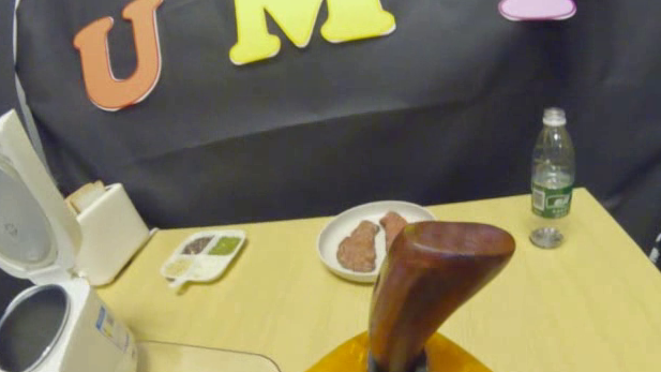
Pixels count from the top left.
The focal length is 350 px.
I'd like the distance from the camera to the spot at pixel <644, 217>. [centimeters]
Roughly 64.5 cm
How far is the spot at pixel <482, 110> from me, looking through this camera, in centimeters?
Roughly 64.8 cm
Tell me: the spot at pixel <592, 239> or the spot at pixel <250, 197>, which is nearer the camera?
The spot at pixel <592, 239>
